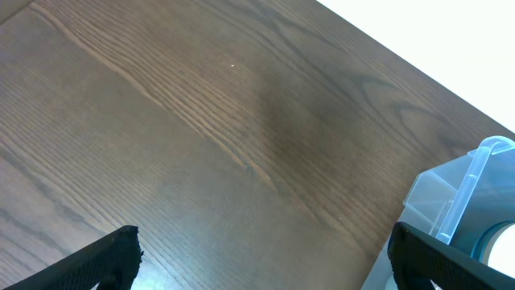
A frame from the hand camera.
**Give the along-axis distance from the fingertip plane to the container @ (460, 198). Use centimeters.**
16.4 centimeters

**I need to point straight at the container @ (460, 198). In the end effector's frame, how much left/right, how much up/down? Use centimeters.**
right: 22.6 centimeters, down: 10.8 centimeters

